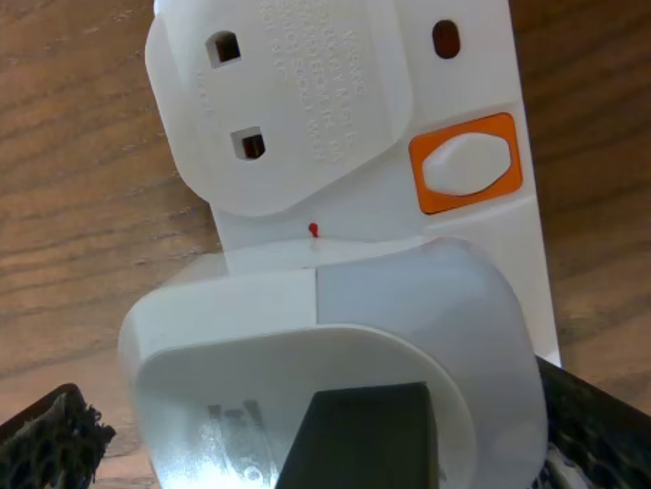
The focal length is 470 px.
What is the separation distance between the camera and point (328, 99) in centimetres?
8.6

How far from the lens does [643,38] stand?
10.4 cm

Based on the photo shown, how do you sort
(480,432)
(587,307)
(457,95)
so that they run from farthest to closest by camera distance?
(587,307)
(457,95)
(480,432)

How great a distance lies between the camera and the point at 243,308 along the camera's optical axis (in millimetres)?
72

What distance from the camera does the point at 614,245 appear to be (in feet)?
0.38

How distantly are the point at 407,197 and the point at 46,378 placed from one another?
135 mm

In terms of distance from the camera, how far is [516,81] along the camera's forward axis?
3.57 inches

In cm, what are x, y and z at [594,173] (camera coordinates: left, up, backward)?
(-6.1, 1.6, -11.3)

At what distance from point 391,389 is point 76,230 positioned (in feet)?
0.36

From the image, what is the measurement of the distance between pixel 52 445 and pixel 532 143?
11.6cm

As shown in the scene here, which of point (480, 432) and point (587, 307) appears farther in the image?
point (587, 307)

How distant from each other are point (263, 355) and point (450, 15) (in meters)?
0.07

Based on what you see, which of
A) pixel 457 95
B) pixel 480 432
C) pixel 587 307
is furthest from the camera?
pixel 587 307

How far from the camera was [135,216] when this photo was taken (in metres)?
0.13

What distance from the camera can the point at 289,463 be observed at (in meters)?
0.05

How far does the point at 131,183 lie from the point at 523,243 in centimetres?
10.0

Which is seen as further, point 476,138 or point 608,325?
point 608,325

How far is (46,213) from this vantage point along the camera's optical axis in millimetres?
132

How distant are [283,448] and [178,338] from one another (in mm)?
24

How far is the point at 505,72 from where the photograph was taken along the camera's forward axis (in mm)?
90

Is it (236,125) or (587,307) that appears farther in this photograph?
(587,307)

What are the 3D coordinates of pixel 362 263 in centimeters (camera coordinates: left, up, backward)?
(-0.6, -0.3, -7.4)

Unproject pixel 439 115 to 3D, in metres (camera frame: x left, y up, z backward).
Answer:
(-0.021, 0.024, -0.089)
